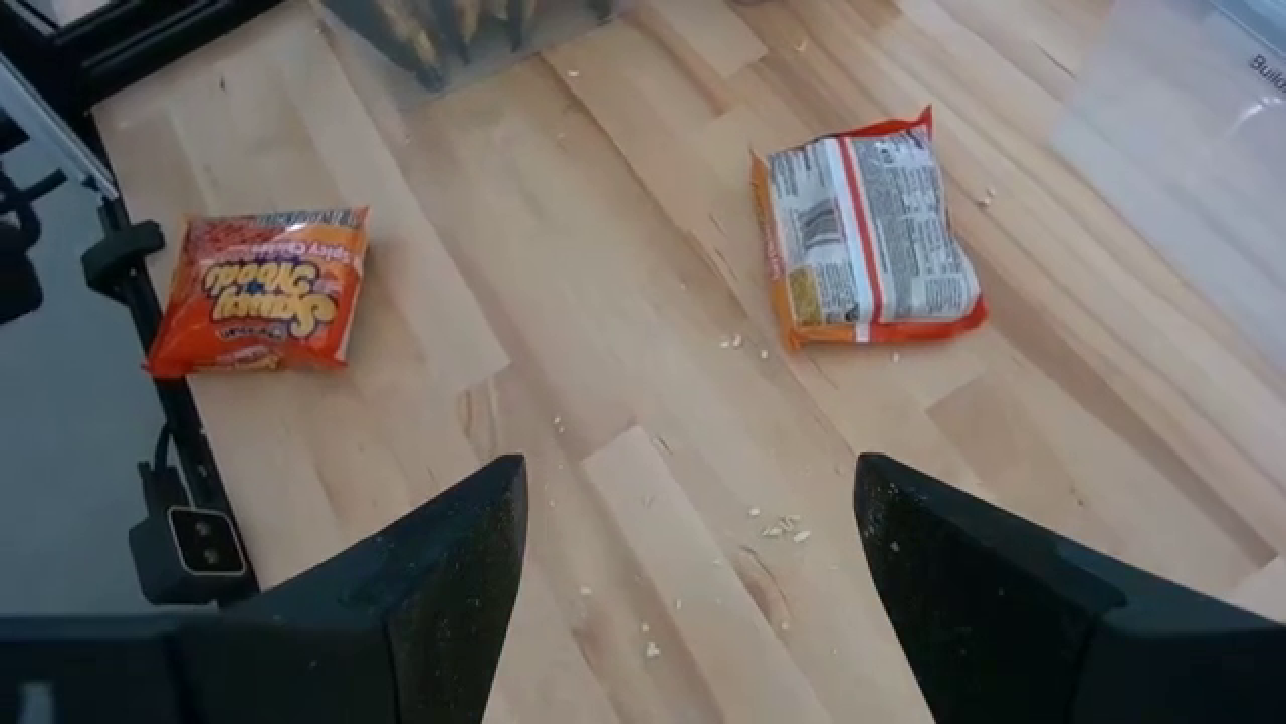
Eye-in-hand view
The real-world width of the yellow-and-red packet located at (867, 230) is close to 10cm.
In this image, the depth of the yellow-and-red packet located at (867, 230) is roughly 37cm.
